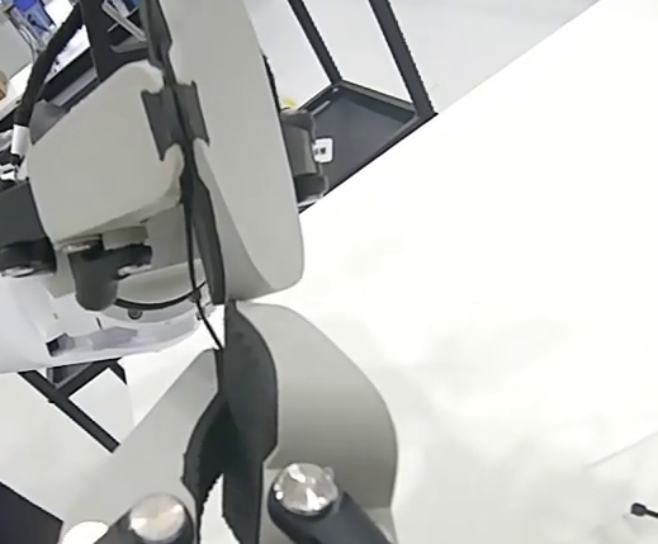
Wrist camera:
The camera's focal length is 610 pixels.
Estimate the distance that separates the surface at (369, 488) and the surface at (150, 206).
6 cm
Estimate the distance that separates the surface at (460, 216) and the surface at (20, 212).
36 cm
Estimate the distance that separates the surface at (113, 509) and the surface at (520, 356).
30 cm
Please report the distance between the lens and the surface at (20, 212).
13 cm
